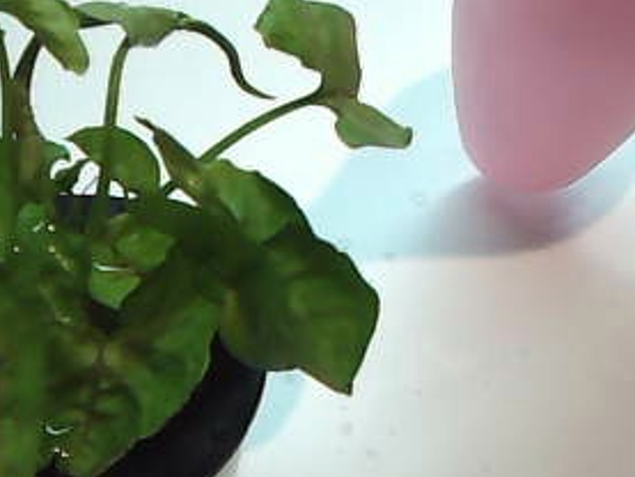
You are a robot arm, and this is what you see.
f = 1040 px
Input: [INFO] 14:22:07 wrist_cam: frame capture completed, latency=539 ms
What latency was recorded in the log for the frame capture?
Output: 539 ms
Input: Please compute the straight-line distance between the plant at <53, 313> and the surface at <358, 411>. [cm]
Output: 24.5
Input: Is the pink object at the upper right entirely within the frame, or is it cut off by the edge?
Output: Cut off by the edge
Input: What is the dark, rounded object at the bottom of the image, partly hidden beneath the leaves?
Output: It appears to be a black plant pot.
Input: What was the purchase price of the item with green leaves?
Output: The price cannot be determined from the photo.
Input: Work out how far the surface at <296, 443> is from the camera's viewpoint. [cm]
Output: 47.2
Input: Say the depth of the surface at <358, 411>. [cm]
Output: 48.4
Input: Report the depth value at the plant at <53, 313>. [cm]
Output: 26.2
